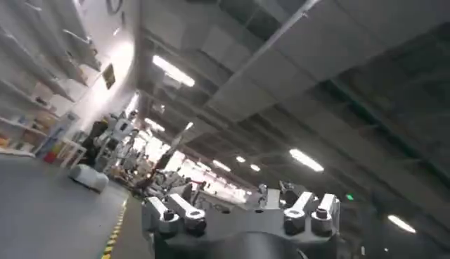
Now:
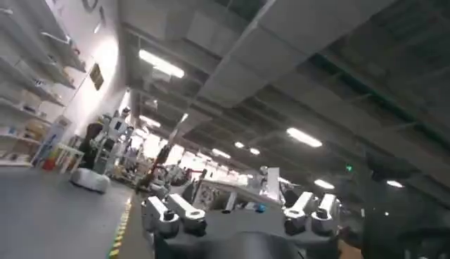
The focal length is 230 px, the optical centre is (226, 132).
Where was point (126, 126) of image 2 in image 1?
[132, 128]
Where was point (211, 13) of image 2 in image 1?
[228, 29]
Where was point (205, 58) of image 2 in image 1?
[217, 71]
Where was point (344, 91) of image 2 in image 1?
[351, 120]
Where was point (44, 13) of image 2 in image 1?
[70, 13]
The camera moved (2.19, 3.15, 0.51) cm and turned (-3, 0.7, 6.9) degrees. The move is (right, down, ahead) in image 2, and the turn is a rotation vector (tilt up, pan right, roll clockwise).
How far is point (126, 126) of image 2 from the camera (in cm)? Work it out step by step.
Match in image 1: (132, 128)
Lens distortion: small
With the camera's turn undone = (132, 128) rotated by (3, -0.7, -6.9) degrees = (128, 127)
Shift in x = 128 - 126 = 2 px, too small to triangulate
Depth by eye: about 368.1 cm
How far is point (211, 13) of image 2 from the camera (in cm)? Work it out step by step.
Match in image 1: (228, 29)
Lens distortion: small
With the camera's turn undone = (228, 29) rotated by (3, -0.7, -6.9) degrees = (212, 15)
Shift in y = 15 - 13 = 2 px, too small to triangulate
Depth by eye: about 345.2 cm
